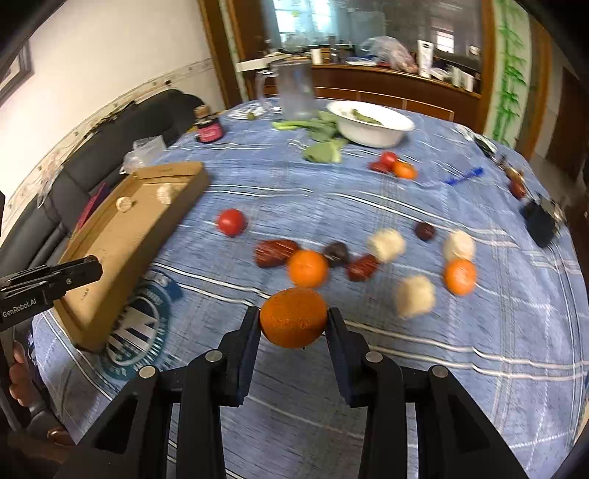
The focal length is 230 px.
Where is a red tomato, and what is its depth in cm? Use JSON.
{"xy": [232, 223], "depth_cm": 23.8}
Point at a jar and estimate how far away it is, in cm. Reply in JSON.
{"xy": [207, 122], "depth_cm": 40.7}
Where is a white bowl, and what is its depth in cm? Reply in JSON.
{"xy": [385, 135], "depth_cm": 29.8}
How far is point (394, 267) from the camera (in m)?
0.20
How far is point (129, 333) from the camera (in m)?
0.19
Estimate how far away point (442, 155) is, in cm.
31.4
